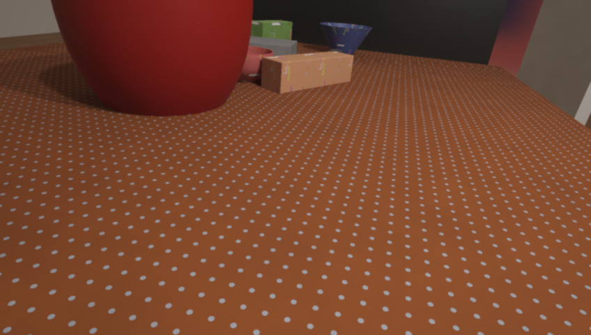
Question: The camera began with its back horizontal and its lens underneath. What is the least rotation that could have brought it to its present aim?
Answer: 63 deg

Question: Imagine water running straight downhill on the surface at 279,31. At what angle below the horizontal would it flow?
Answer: 90 deg

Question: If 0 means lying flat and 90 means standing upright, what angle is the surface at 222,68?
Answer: 74 deg

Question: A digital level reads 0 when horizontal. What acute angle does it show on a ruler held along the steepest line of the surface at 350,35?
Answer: 61 deg

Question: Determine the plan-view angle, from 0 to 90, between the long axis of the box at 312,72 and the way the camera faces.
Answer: 44 deg

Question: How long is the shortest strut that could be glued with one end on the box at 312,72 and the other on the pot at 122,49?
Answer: 4cm

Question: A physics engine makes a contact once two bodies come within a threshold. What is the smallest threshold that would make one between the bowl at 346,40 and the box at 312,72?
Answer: 21cm

